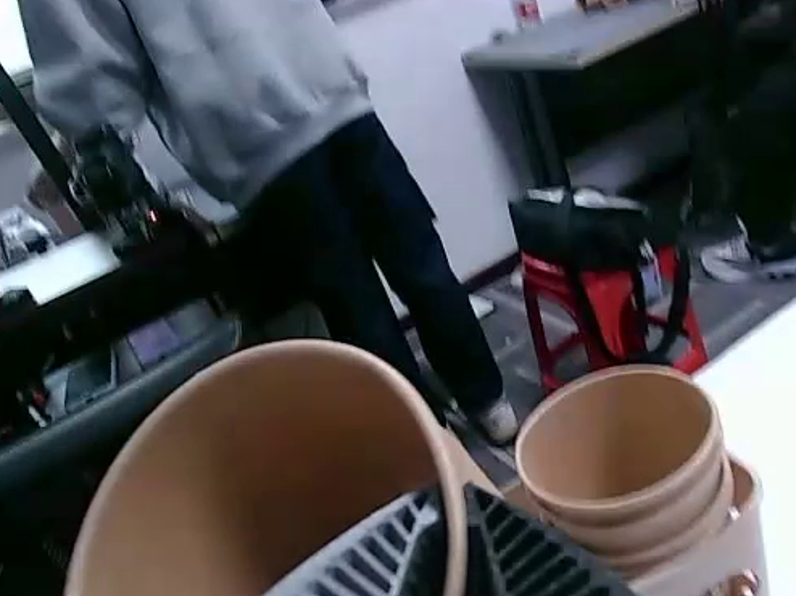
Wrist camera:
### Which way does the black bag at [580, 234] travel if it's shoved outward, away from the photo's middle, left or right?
right

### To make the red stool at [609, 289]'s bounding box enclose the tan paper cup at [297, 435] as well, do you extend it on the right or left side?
left

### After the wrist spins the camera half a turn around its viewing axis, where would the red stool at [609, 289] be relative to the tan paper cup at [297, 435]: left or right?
left

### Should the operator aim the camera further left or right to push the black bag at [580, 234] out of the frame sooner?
left

